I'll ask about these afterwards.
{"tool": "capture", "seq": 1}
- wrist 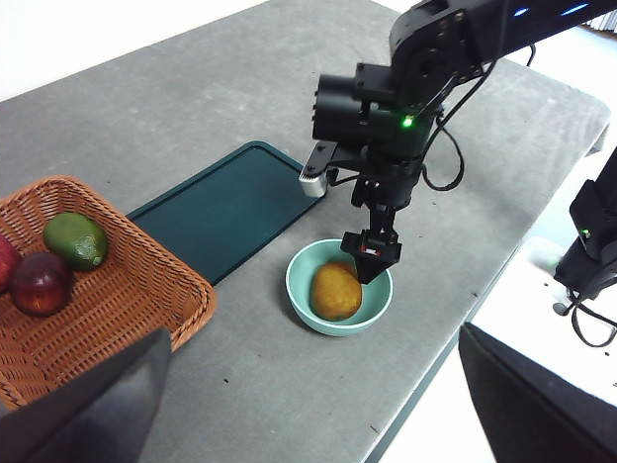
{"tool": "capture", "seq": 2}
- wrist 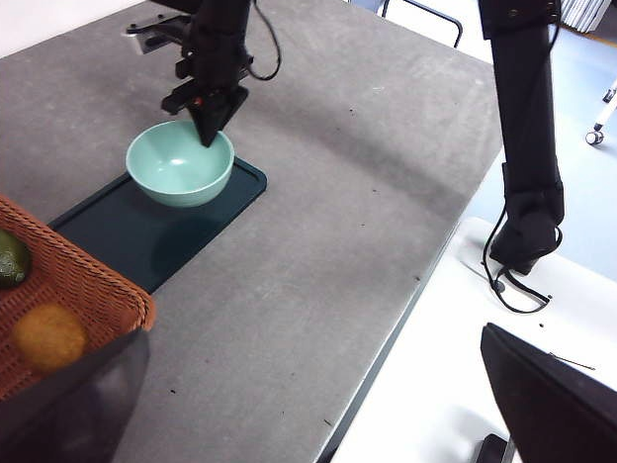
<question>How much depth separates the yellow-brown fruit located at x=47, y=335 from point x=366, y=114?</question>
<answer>373 mm</answer>
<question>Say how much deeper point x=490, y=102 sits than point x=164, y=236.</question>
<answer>299 mm</answer>
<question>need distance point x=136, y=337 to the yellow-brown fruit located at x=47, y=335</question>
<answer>371 mm</answer>
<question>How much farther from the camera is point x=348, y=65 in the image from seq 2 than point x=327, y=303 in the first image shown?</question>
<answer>389 mm</answer>
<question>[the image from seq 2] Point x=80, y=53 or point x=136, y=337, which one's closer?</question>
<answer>Point x=136, y=337</answer>
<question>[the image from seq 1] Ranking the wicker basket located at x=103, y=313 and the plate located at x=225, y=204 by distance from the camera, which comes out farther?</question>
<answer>The plate</answer>
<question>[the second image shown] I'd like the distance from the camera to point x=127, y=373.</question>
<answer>110 mm</answer>
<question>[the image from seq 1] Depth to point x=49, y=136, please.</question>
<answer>705 mm</answer>
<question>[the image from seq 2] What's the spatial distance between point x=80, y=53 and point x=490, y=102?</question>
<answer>763 mm</answer>
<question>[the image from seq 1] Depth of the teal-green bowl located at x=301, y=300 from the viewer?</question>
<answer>527 mm</answer>
